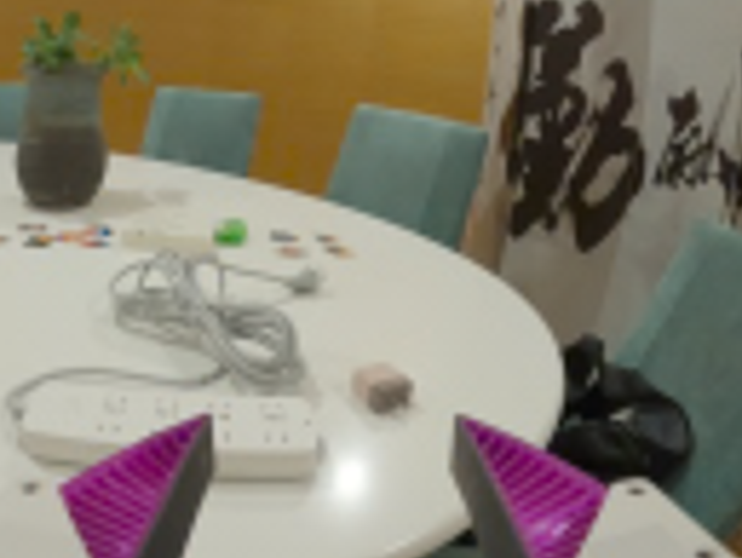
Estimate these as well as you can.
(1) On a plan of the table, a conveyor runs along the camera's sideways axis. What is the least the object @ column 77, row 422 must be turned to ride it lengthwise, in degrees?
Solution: 14
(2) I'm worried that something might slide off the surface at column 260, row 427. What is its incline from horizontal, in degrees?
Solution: 3
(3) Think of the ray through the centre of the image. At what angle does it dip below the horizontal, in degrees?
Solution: 21
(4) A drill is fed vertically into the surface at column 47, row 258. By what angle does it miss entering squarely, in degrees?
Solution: 0
